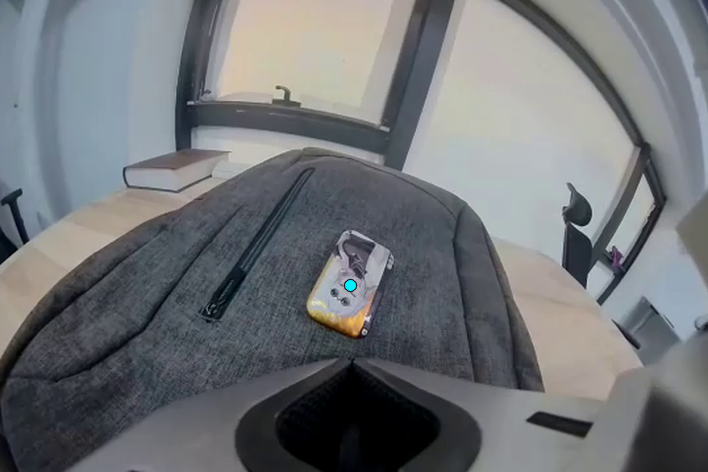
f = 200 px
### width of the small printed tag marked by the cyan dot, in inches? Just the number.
1.6

